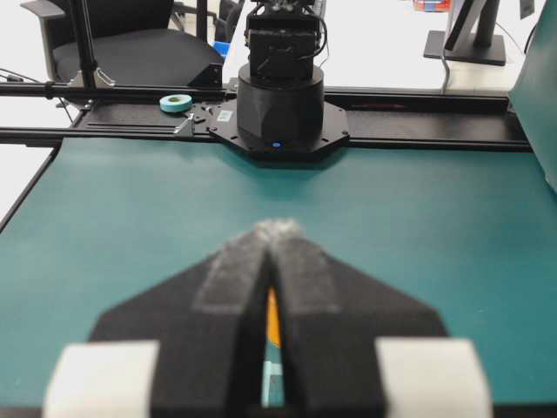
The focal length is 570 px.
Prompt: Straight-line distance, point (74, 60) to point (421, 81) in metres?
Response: 0.862

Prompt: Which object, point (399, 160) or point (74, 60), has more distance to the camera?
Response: point (74, 60)

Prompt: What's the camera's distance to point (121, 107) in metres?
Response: 0.885

